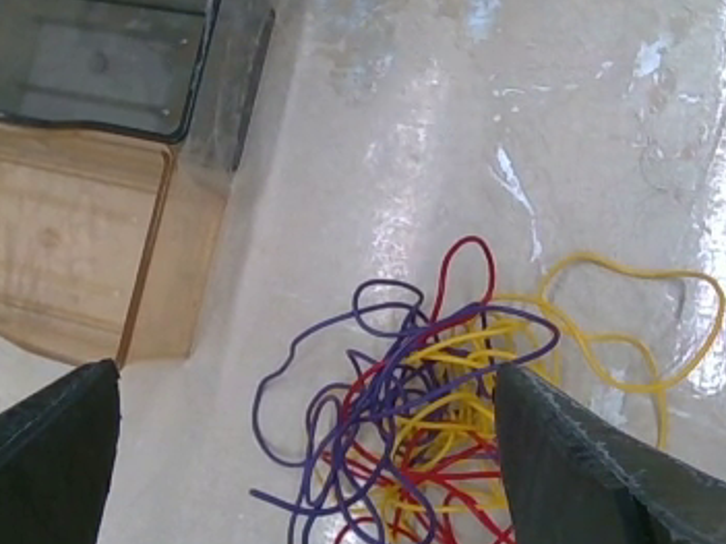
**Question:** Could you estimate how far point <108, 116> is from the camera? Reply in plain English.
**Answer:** 0.349 m.

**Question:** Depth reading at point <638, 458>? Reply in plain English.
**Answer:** Approximately 0.100 m.

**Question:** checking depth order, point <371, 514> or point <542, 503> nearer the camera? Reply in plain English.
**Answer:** Point <542, 503>.

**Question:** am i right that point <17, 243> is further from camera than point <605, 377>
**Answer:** Yes

